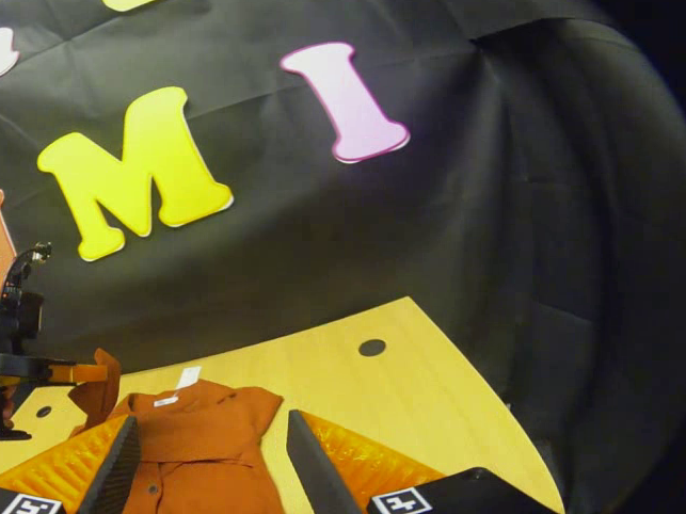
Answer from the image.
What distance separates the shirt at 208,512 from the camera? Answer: 33.1 cm
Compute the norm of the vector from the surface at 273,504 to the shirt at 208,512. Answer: 9.6 cm
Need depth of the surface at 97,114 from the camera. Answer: 50.5 cm
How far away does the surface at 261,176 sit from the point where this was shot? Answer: 61.8 cm
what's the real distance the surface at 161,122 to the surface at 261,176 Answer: 23.2 cm
